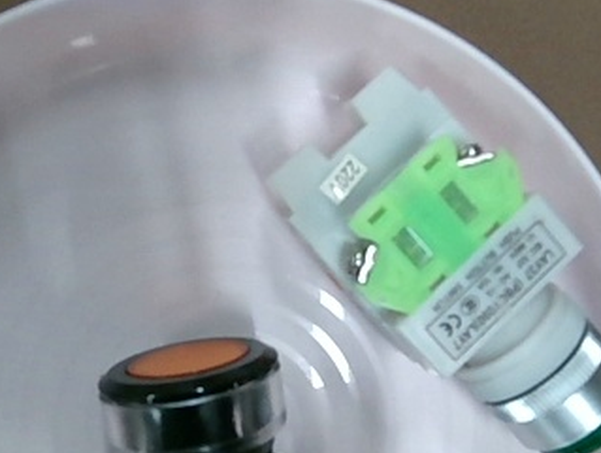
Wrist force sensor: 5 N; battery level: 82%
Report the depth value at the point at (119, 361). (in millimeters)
149 mm.
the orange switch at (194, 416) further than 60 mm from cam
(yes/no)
Yes.
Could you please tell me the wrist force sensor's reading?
5 N
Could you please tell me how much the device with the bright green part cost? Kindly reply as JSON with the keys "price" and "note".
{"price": null, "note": "The price can't be told from the photo."}
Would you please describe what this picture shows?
Two push-button style electrical components, one with an orange top and one with a pale body and a bright green part, are lying in a pale pinkish round dish on a brown surface.
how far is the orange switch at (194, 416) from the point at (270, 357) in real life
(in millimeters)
19 mm.
